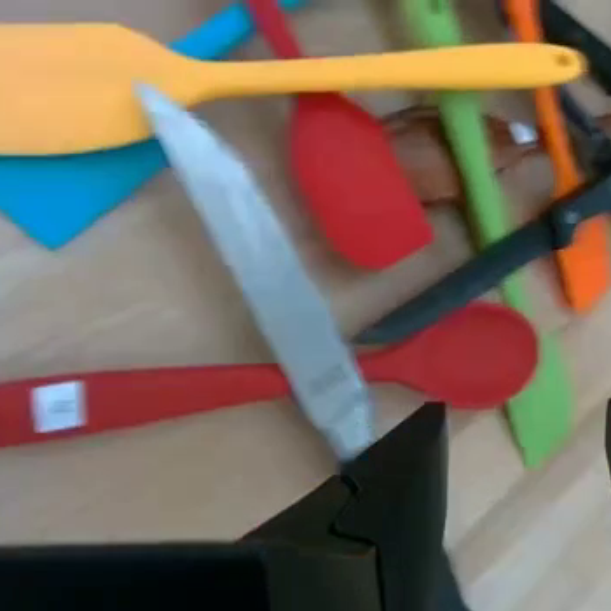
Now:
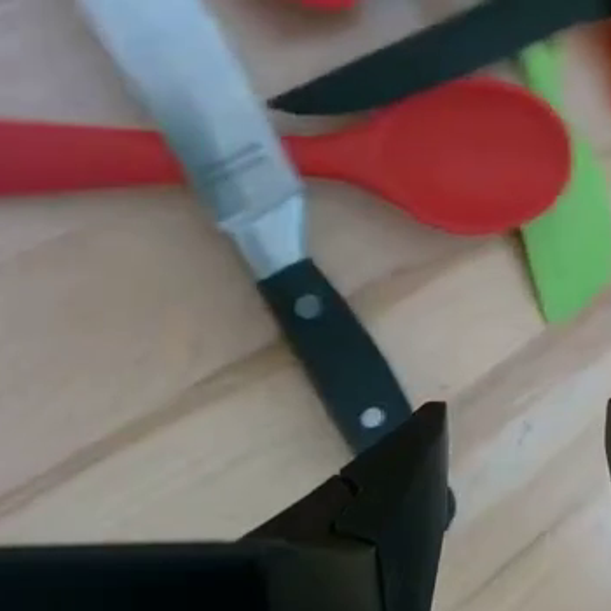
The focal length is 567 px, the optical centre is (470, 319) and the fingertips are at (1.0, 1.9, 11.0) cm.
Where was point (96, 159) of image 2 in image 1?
[236, 389]
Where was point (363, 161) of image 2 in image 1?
[407, 367]
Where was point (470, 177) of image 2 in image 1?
[474, 370]
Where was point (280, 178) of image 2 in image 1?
[354, 386]
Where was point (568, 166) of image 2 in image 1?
[537, 354]
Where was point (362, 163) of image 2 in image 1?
[406, 369]
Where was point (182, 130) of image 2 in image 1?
[294, 359]
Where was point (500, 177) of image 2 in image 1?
[493, 367]
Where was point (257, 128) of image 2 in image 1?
[340, 352]
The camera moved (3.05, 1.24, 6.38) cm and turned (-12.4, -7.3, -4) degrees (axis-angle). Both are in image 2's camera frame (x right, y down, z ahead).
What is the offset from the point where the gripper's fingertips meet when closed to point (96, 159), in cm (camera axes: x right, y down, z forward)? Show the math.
Same point in image 1: (236, 389)
Lens distortion: small
Corrected for the turn = (236, 389) rotated by (12.4, 7.3, 4) degrees = (317, 252)
Shift in x = 317 − 96 = 221 px
Pixels from centre = 317 − 470 = -153 px
Depth = (focal length × move right − pixels from centre × move ahead) / shift = (567 × 3.05 − (-153) × 6.38) / 221 = (1729.35 − (-976.14)) / 221 = 2705.49 / 221 = 12.2 cm
Right of the camera = (x − centre x) × depth / focal length = (96 − 470) × 12.2 / 567 = -8.0 cm
Down from the camera = (y − centre y) × depth / focal length = (159 − 319) × 12.2 / 567 = -3.4 cm
Offset = (right, down, depth) − fingertips = (-8.0, -3.4, 12.2) − (1.0, 1.9, 11.0) = (-9.0, -5.3, 1.2) cm
Would the fingertips close on that exact spot? no
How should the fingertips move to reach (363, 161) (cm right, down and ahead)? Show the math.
Same point in image 1: (407, 367)
Lens distortion: small
Corrected for the turn = (407, 367) rotated by (12.4, 7.3, 4) degrees = (481, 242)
Shift in x = 481 − 363 = 118 px
Pixels from centre = 481 − 470 = 11 px
Depth = (focal length × move right − pixels from centre × move ahead) / shift = (567 × 3.05 − 11 × 6.38) / 118 = (1729.35 − 70.18) / 118 = 1659.17 / 118 = 14.1 cm
Right of the camera = (x − centre x) × depth / focal length = (363 − 470) × 14.1 / 567 = -2.7 cm
Down from the camera = (y − centre y) × depth / focal length = (161 − 319) × 14.1 / 567 = -3.9 cm
Offset = (right, down, depth) − fingertips = (-2.7, -3.9, 14.1) − (1.0, 1.9, 11.0) = (-3.7, -5.8, 3.1) cm
Would the fingertips close on that exact spot? no
